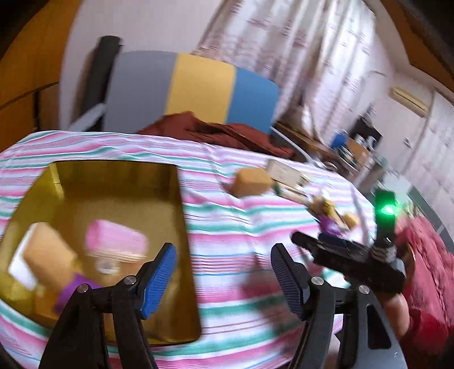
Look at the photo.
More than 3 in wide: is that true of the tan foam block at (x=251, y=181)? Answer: no
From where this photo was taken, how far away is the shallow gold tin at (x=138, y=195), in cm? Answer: 28.8
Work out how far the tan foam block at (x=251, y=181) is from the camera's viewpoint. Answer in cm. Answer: 35.0
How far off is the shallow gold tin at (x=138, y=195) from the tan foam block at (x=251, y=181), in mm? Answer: 222
